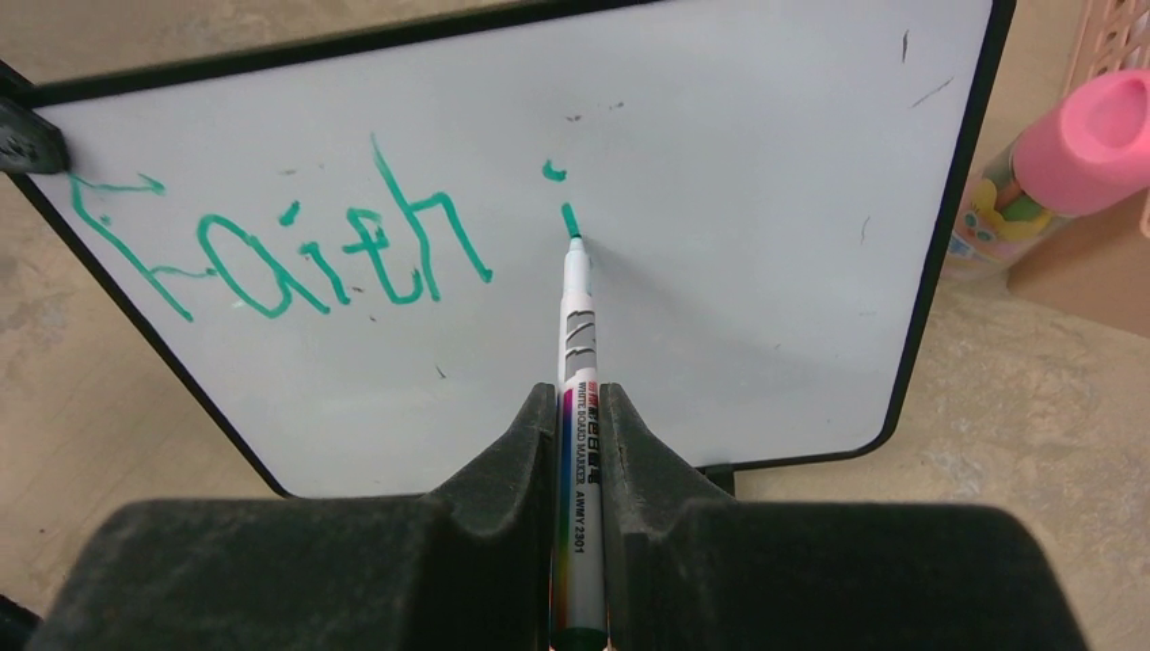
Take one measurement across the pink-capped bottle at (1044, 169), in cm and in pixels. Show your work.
True size ≈ 3.7 cm
Edge pixels: (1023, 133), (1072, 218)
Apparent size = sqrt((1072 - 1023)^2 + (218 - 133)^2) = 98 px
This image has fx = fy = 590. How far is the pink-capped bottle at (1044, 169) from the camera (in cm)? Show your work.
Depth = focal length * true size / apparent size = 590 * 3.7 / 98 = 22.3 cm
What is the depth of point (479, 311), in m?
0.218
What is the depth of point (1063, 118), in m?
0.204
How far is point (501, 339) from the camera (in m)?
0.227
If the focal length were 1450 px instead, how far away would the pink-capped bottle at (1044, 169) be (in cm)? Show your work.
Depth = focal length * true size / apparent size = 1450 * 3.7 / 98 = 54.7 cm
